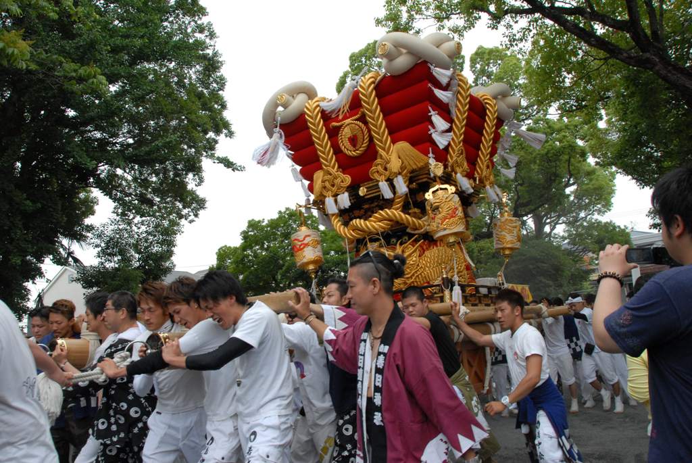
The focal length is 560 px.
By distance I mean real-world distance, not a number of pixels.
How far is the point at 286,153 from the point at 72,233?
25.7 feet

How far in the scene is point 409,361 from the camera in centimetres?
251

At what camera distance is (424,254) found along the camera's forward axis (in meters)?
7.52

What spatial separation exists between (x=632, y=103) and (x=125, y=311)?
10.3 metres

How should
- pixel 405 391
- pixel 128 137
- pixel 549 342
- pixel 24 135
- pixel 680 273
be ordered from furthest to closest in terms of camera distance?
pixel 128 137, pixel 24 135, pixel 549 342, pixel 405 391, pixel 680 273

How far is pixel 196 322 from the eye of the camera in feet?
12.2

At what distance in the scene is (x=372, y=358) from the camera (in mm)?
2711

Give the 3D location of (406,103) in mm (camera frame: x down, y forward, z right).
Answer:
(-1791, 7750, 844)

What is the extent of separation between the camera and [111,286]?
14156 mm

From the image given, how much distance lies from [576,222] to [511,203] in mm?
6471

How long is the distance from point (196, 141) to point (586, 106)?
363 inches

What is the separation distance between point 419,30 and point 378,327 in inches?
373

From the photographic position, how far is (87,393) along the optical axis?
4.26 metres

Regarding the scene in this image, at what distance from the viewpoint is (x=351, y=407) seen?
3734 mm

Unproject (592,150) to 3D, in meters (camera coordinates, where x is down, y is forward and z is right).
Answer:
(-2.66, 18.23, 8.11)

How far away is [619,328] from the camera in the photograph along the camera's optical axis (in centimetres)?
180

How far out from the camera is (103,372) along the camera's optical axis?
320cm

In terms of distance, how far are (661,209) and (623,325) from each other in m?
0.41

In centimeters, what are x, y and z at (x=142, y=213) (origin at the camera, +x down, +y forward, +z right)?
(-45, 1377, -503)

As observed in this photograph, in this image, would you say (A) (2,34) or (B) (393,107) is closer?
(A) (2,34)

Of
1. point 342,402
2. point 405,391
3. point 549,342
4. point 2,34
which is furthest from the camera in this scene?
point 549,342

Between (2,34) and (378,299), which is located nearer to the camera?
(378,299)

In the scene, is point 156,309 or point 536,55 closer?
point 156,309
